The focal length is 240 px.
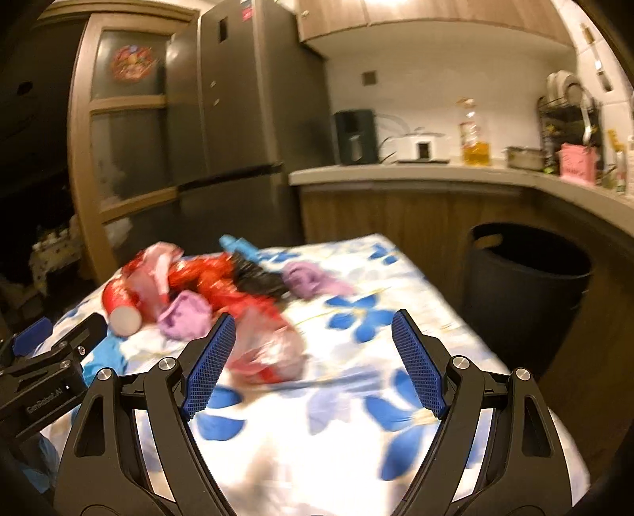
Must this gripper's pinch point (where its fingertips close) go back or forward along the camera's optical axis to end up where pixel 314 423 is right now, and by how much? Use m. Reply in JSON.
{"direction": "forward", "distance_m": 0.029}

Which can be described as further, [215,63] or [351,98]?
[351,98]

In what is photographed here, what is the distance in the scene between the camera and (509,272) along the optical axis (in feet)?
0.663

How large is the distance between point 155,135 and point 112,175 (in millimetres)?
372

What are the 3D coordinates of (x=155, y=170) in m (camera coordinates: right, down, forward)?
(-0.948, -0.494, 1.156)

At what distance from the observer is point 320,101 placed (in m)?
1.182

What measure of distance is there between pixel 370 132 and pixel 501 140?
776mm

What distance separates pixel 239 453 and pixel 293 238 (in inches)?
36.49

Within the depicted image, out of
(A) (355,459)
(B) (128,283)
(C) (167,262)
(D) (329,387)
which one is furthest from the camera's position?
(C) (167,262)

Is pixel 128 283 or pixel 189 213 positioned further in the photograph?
pixel 189 213

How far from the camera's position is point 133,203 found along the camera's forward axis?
999 mm

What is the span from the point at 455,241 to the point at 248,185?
0.848 metres

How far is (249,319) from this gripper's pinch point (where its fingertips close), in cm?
7.8

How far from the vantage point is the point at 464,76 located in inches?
34.65

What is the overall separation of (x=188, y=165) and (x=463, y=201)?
1265mm

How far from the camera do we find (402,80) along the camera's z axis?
105.9cm

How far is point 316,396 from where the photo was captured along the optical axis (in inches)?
7.20

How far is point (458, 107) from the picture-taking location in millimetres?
872

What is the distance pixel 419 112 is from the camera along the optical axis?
109.5 cm

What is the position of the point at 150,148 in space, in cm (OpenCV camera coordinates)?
(-96.9, -61.8, 108.9)

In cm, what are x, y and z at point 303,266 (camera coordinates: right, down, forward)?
(-1.4, 1.8, 31.8)

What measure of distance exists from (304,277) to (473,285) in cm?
23.1

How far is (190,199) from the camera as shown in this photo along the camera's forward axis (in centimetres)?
115.9

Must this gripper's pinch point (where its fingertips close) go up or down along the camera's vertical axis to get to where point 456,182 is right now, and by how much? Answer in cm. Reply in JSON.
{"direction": "up", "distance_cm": 28.2}

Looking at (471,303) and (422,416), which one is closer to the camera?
(422,416)

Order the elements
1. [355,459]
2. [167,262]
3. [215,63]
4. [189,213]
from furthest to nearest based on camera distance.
[189,213], [215,63], [167,262], [355,459]

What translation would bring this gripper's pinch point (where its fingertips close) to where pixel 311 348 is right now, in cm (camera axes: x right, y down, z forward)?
(-0.4, 6.2, 10.8)
